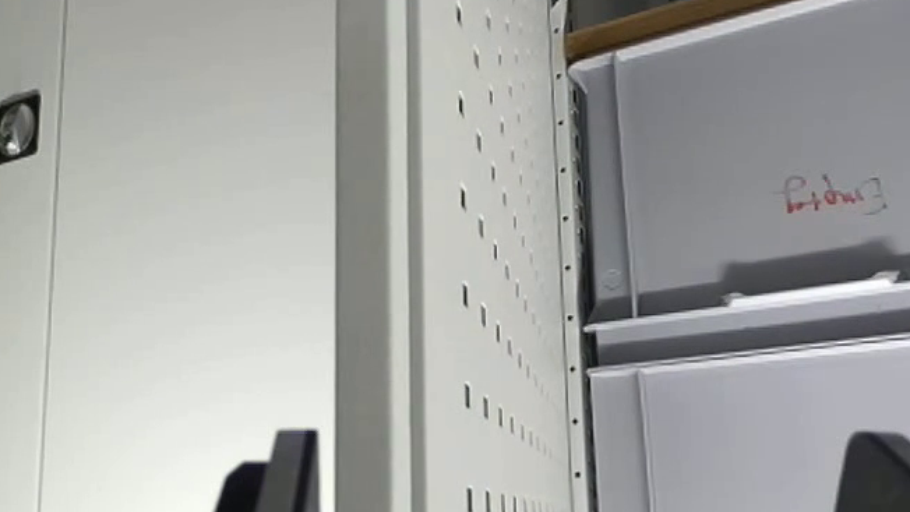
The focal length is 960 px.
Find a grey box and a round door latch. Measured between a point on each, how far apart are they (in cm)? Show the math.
Grey box: at (831, 147), depth ≈ 81.6 cm
Round door latch: at (18, 112), depth ≈ 131.6 cm
Offset across the image ≈ 89.9 cm
Depth offset = 131.6 − 81.6 = 50.0 cm
Total distance = √(offset across the image² + depth offset²) = √(89.9² + 50.0²) = 102.9 cm
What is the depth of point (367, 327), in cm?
25.8
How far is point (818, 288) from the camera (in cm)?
79.7
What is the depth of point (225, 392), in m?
1.067
